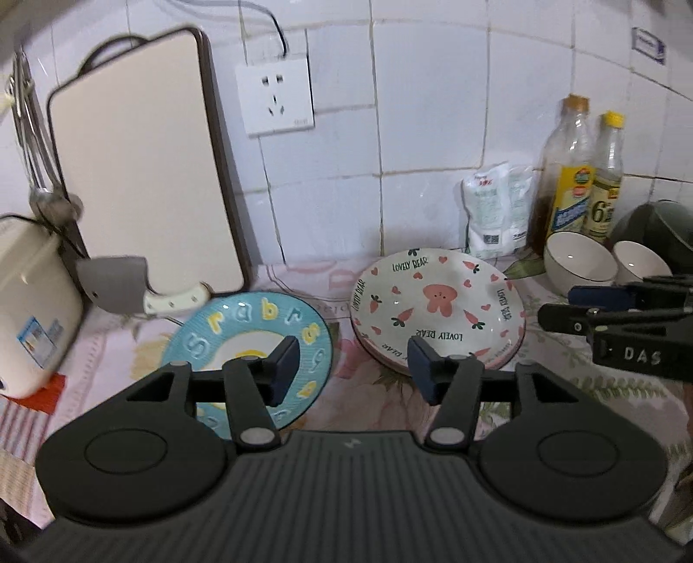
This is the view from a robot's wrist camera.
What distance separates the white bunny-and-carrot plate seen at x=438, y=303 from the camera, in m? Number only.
0.386
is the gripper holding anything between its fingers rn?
No, there's nothing between the fingers.
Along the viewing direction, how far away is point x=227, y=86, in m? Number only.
0.329
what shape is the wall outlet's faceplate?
It's roughly square.
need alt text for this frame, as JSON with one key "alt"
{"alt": "Black robot gripper over a flowered cloth with two decorated plates, a cleaver and a cutting board against a white tiled wall"}
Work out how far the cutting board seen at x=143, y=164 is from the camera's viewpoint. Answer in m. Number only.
0.341
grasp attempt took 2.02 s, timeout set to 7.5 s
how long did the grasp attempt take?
2.02 s
